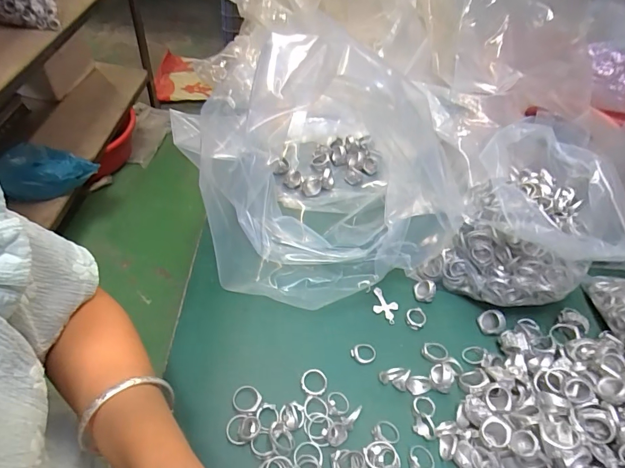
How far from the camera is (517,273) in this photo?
0.42 metres

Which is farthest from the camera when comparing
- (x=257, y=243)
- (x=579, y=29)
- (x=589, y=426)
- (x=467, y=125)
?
(x=579, y=29)

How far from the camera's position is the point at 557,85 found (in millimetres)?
609

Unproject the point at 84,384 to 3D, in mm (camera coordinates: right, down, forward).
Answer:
(-161, 106, 269)

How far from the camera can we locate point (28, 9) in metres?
0.99

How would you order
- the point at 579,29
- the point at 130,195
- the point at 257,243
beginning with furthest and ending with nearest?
the point at 130,195
the point at 579,29
the point at 257,243

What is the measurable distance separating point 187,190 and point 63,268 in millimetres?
1260

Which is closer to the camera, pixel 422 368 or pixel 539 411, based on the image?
pixel 539 411

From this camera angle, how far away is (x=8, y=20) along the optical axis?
39.64 inches

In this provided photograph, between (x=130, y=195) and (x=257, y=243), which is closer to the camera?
(x=257, y=243)

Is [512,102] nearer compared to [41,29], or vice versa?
[512,102]

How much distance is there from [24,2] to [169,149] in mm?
683

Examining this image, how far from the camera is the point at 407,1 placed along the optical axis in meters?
0.71

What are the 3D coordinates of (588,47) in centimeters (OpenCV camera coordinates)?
(46.2, -31.5, 72.0)

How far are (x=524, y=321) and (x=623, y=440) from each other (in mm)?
140

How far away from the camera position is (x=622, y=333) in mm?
459

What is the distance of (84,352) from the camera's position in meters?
0.28

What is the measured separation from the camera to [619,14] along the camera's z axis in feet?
2.52

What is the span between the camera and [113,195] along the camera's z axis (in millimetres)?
1432

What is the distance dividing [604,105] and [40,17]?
126.9cm

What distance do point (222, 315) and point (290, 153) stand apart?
0.924 ft

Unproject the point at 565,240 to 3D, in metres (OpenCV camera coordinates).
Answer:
(0.226, 0.006, 0.382)

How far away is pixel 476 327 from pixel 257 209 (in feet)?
0.92
